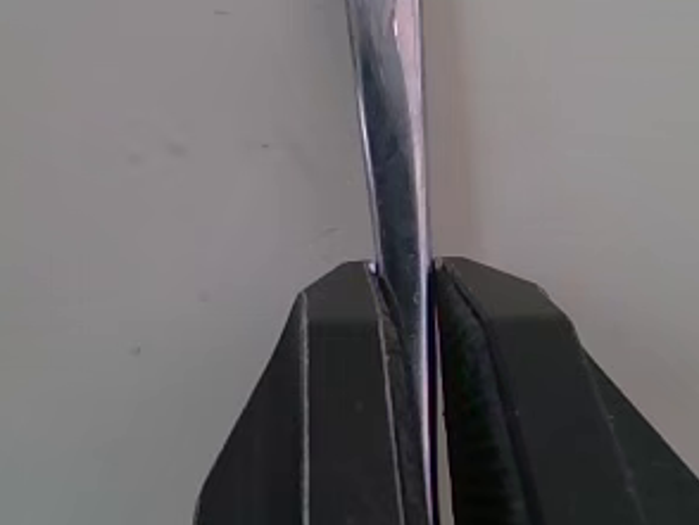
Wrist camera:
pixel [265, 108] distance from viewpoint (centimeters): 12
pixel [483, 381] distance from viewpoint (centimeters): 7
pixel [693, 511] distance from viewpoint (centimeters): 7
